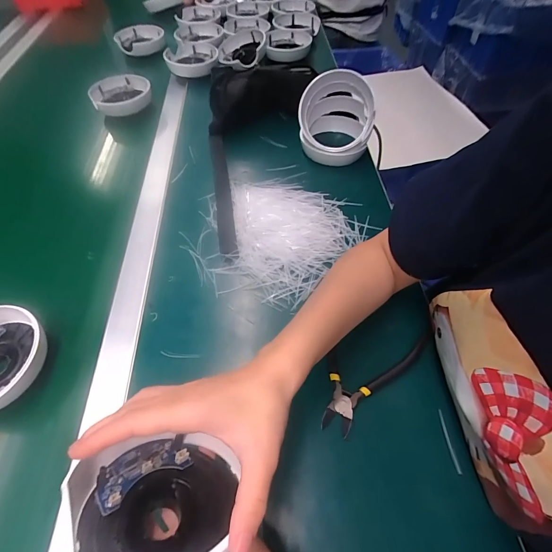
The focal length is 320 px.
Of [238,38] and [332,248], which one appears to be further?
[238,38]

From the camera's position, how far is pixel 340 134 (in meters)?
0.603

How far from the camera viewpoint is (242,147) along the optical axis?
22.19 inches

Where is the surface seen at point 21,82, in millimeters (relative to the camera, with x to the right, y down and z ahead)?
(-836, -634, 1046)

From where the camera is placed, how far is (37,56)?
100.8 cm

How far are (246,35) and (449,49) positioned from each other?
135.3 cm

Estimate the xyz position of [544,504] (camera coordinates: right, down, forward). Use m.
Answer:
(0.165, 0.140, 0.195)

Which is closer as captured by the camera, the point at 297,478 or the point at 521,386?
the point at 521,386

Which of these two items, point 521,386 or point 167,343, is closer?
point 521,386

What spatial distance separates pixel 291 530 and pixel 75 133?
1533mm

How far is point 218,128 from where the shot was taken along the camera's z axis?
0.574 meters

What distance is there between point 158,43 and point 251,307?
77.1 cm

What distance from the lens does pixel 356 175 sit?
54.0 cm

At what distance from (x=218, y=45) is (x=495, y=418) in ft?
2.821

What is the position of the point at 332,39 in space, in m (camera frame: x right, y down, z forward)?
(0.216, -0.894, 1.205)

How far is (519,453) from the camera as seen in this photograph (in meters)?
0.212

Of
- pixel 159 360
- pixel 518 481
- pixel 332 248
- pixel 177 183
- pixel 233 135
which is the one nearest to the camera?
pixel 518 481

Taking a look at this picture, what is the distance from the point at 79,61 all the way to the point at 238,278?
1.218 m

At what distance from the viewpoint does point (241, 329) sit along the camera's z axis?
37.9 cm

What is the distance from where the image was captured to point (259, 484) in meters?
0.186

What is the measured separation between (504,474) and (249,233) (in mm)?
359

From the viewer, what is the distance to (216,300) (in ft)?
1.310

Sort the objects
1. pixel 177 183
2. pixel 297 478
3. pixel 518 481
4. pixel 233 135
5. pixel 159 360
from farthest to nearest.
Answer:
pixel 233 135 → pixel 177 183 → pixel 159 360 → pixel 297 478 → pixel 518 481
